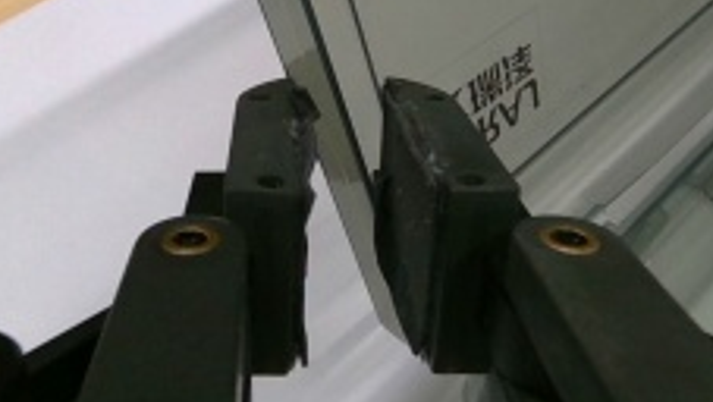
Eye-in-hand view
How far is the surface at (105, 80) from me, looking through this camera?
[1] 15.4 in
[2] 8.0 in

2

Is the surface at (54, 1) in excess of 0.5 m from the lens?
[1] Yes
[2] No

2

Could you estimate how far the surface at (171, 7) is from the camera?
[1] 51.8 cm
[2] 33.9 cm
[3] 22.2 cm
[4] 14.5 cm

3

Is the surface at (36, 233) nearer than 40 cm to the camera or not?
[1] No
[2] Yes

2

